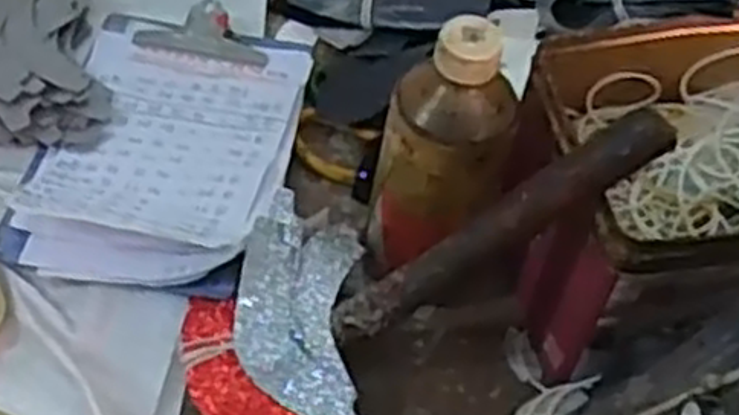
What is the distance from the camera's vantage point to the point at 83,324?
605mm

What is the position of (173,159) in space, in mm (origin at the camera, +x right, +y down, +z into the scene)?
(-122, -30, 667)

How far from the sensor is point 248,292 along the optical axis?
0.591m

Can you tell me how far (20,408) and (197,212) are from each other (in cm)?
14.9

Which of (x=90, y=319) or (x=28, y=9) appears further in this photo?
(x=28, y=9)

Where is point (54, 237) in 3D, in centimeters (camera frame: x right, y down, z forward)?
(-18.6, 1.8, 62.8)

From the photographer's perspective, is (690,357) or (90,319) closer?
(690,357)

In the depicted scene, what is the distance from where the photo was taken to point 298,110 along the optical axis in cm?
70.2

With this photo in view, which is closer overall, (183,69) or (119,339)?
(119,339)

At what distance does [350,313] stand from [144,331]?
12.1 cm

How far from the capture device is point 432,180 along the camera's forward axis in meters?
0.550

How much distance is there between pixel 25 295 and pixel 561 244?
303 millimetres

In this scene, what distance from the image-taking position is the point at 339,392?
0.561 meters

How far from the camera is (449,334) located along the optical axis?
63.2 centimetres

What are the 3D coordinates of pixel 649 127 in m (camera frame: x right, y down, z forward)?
(0.126, -0.036, 0.488)

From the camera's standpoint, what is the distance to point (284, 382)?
0.572 metres

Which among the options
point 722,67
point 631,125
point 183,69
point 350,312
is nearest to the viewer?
point 631,125

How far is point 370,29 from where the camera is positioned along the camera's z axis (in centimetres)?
73.9

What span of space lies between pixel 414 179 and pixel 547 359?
0.135m

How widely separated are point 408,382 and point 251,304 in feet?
0.335

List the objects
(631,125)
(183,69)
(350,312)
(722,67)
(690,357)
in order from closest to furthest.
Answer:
(690,357)
(631,125)
(350,312)
(722,67)
(183,69)

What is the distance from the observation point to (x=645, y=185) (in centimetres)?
57.9

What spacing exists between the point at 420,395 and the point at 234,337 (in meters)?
0.112
